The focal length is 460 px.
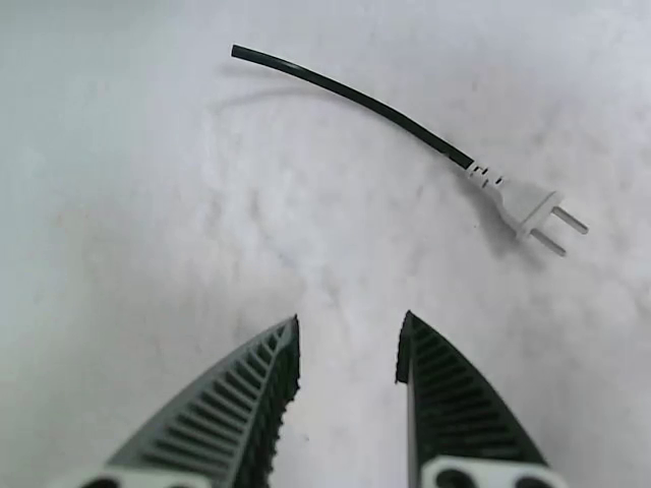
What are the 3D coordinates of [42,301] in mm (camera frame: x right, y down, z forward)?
(-132, 26, 215)

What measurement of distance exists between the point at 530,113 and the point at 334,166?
9.2 cm

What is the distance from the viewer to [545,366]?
175mm

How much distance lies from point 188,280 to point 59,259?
6.7cm

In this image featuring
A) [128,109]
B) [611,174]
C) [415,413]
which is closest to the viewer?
[415,413]

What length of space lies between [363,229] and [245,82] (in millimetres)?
102

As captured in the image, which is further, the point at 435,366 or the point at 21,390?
the point at 21,390

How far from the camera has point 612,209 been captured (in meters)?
0.190

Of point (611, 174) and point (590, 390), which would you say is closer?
point (590, 390)

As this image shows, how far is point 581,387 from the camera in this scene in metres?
0.171

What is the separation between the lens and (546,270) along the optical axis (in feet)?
0.611

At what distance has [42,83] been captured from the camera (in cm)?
25.6

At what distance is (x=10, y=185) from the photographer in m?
0.238

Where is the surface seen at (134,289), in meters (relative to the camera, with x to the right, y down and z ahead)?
(-0.087, 0.020, 0.210)

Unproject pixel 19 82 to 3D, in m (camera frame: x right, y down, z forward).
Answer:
(-0.173, -0.092, 0.259)

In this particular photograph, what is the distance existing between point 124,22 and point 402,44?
0.158 meters

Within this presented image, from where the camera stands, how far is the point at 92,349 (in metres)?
0.204

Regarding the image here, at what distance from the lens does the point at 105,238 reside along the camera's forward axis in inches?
8.67

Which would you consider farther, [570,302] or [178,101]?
[178,101]

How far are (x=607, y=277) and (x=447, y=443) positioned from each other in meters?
0.134

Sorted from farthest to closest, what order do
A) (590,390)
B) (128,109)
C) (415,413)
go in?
(128,109)
(590,390)
(415,413)

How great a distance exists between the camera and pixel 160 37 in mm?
254

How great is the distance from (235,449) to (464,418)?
4.4 cm
